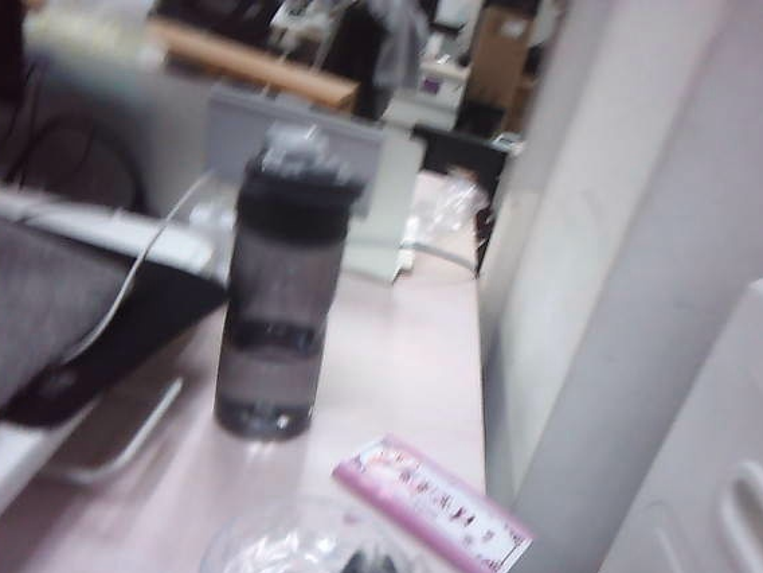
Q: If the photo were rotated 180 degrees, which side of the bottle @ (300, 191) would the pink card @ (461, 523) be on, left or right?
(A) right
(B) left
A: (B)
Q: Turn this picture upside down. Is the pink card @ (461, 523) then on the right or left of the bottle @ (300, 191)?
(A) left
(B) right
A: (A)
